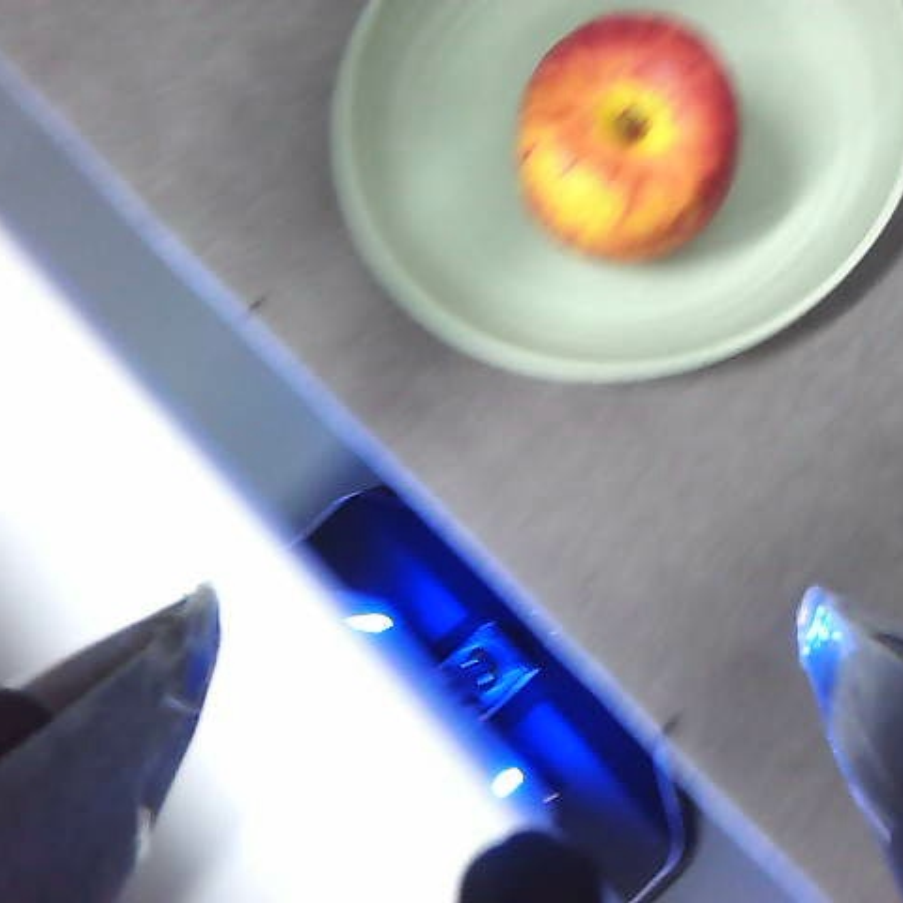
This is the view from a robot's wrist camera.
How far ahead of the fingertips is the green plate at (830, 74), measured along the gripper's pointing direction (inches)? Round it.
8 inches.

Could you tell me how far to the left or right the green plate at (830, 74) is from the fingers (inches)? Round it.
Right by 4 inches.

With 4.3 inches more along my pointing direction, would I still be short of the apple at (629, 126)?
Yep.

Am I supposed to move up or down in my camera frame to point at the apple at (629, 126)?
Up.

In the photo, does the apple at (629, 126) appear to the left of the hand?
Nope.

